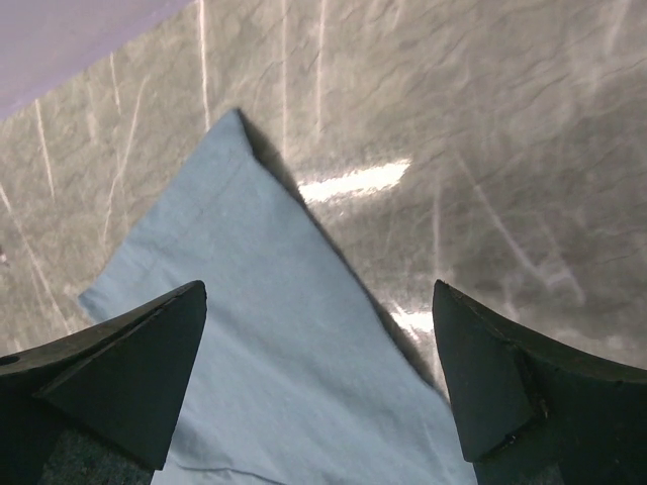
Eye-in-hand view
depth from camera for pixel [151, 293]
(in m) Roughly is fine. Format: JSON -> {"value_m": 0.25}
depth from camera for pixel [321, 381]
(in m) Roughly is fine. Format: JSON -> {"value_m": 0.20}
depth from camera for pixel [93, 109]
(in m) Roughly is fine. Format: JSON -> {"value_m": 0.23}
